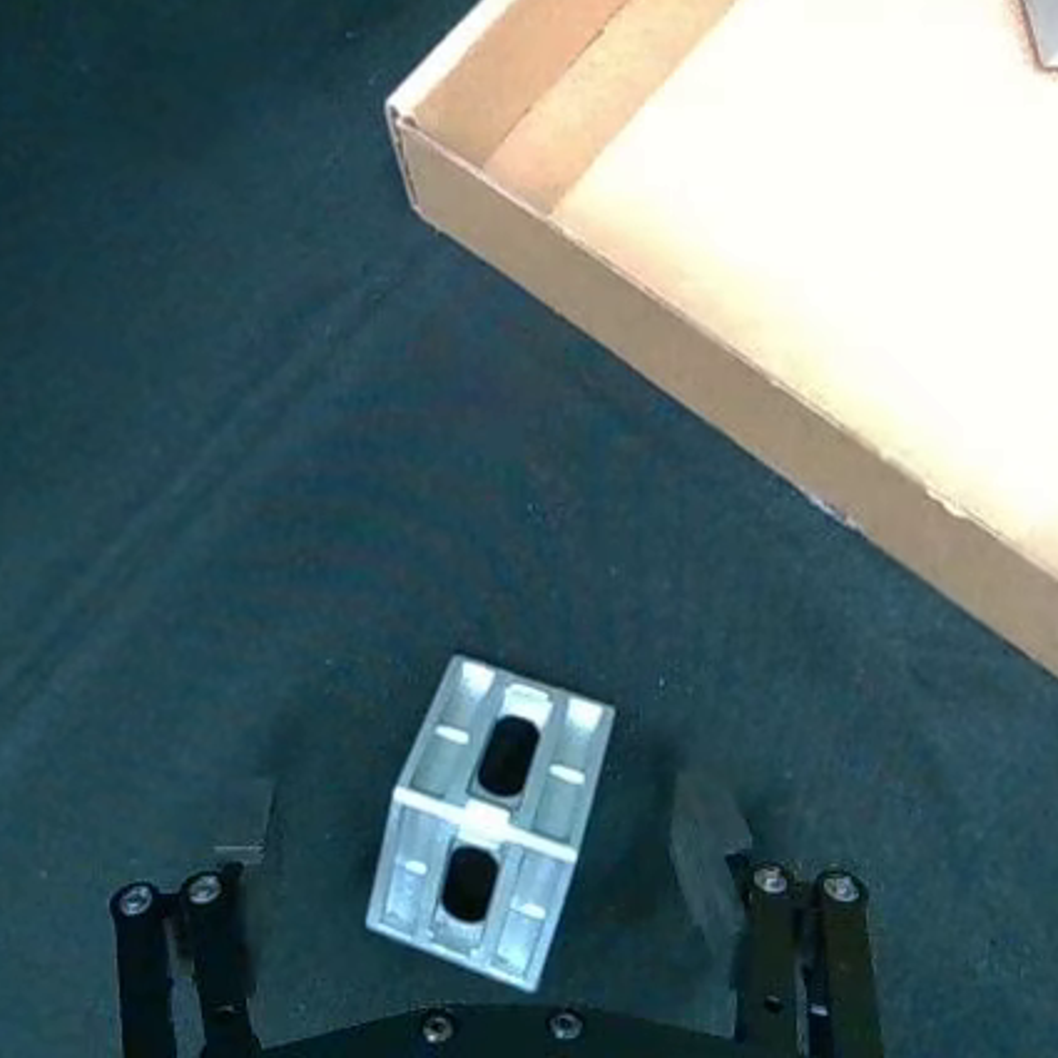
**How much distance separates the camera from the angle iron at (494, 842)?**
16.7 cm.

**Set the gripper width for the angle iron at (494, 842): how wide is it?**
3.3 cm.

